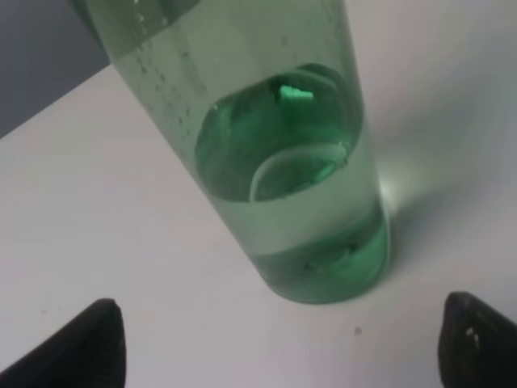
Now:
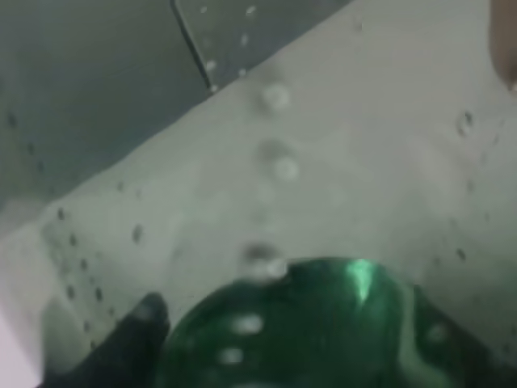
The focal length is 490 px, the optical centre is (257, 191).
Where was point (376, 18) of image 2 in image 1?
out of view
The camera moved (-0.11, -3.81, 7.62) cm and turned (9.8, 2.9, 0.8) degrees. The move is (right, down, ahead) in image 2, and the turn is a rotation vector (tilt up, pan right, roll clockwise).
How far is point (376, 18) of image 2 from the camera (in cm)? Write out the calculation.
Same point in image 1: out of view, so can't triangulate
Depth ~ 37.1 cm
